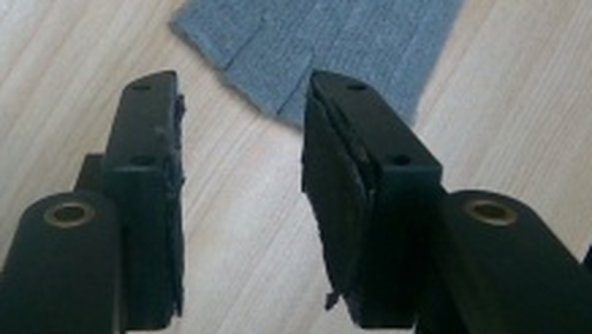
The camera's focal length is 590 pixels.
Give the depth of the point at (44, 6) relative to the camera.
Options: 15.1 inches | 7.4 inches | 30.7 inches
7.4 inches
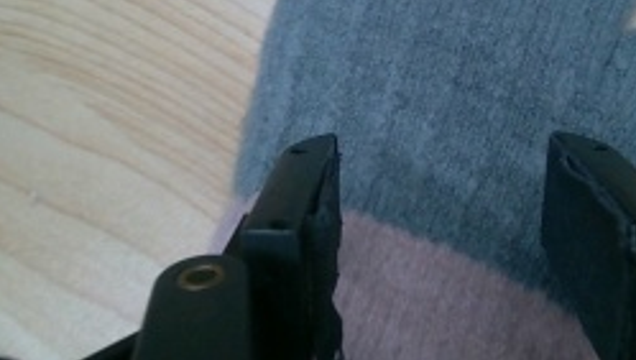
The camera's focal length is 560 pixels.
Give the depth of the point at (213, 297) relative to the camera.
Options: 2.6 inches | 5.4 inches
2.6 inches
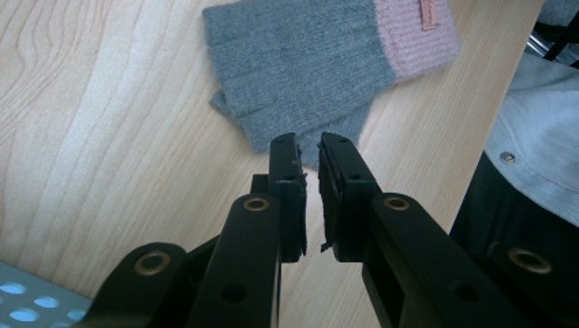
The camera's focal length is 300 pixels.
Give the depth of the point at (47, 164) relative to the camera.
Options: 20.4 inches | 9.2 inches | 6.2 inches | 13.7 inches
6.2 inches
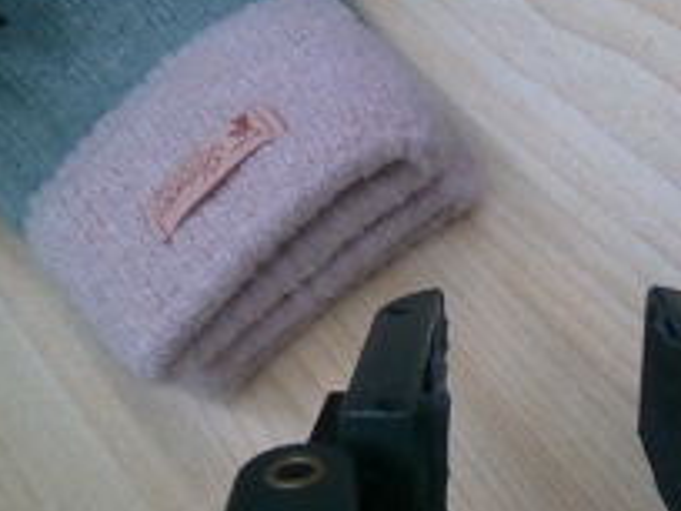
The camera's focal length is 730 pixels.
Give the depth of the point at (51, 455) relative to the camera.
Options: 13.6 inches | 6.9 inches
6.9 inches
